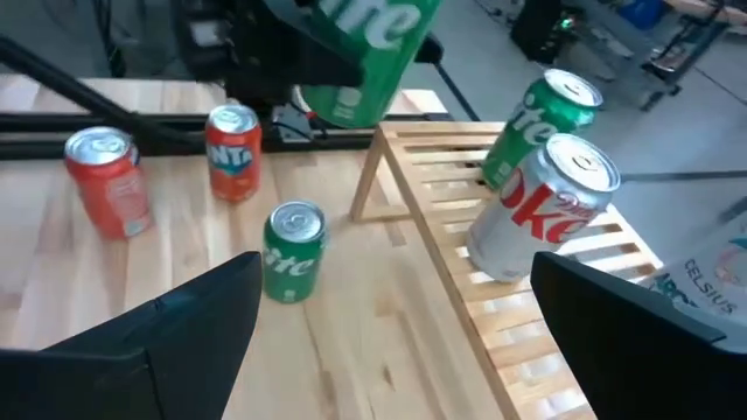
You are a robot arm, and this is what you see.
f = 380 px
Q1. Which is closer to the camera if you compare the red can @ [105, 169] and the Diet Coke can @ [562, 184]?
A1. The Diet Coke can.

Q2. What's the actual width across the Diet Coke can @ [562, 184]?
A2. 2 inches or so.

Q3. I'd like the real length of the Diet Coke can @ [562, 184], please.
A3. Maybe 5 inches.

